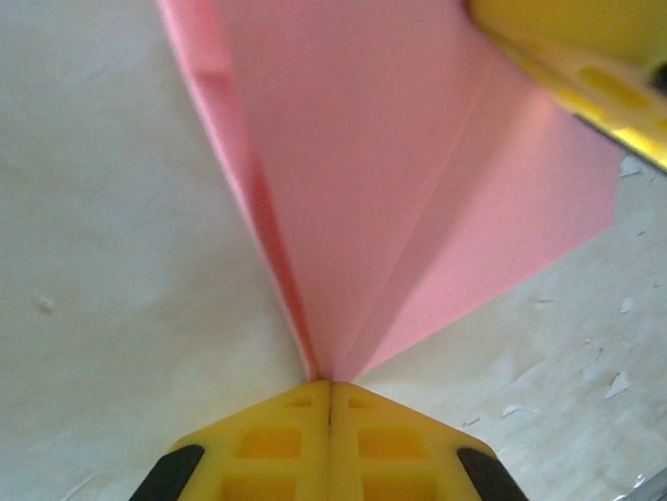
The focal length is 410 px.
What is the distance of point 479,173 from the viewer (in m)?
0.09

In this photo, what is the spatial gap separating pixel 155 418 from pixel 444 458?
5.3 centimetres

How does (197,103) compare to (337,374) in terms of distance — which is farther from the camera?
(337,374)

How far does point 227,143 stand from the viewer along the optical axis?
0.211ft

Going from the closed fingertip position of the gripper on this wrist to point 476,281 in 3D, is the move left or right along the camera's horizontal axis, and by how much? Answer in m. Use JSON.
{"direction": "right", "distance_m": 0.037}

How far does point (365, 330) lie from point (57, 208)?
0.206 feet

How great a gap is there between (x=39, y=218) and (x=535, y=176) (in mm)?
99

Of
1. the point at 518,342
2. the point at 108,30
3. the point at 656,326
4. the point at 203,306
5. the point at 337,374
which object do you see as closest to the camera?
the point at 108,30

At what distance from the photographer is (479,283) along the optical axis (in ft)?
0.34

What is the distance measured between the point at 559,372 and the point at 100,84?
0.496 ft

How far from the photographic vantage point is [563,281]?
11.9cm

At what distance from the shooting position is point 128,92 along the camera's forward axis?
0.184 ft

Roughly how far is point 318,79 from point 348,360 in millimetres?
59

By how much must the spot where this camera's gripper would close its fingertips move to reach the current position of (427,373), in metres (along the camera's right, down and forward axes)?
(0.026, -0.003, 0.014)

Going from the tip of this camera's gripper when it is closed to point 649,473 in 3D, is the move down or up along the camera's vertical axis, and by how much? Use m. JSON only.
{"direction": "down", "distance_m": 0.086}

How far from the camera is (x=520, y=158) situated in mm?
93

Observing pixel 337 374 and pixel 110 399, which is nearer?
pixel 110 399

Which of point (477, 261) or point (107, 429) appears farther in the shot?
point (477, 261)

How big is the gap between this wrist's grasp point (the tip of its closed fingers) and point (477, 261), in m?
0.05

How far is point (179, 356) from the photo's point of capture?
7.5 centimetres

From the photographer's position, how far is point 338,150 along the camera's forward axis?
0.07 meters

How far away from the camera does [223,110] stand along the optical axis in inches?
2.45

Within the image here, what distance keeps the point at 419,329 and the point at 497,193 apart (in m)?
0.04

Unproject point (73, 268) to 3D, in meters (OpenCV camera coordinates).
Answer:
(-0.038, 0.002, 0.062)

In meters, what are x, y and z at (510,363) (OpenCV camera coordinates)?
(0.055, 0.033, 0.123)

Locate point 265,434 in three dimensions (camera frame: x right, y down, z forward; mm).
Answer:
(-11, 32, 71)

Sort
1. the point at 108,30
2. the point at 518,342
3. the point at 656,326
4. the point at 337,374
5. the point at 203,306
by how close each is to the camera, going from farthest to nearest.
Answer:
the point at 656,326 > the point at 518,342 > the point at 337,374 > the point at 203,306 > the point at 108,30
